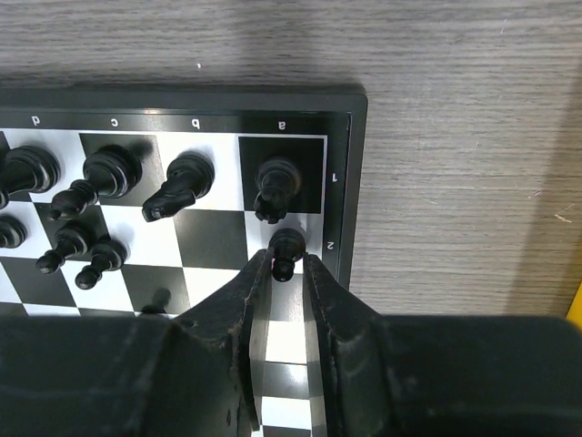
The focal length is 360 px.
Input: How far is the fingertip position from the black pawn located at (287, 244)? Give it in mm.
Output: 7mm
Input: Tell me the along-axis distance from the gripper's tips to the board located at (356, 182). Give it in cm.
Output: 1.7cm
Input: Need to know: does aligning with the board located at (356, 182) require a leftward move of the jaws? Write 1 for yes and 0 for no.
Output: 0
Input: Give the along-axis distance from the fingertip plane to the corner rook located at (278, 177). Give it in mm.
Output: 10mm
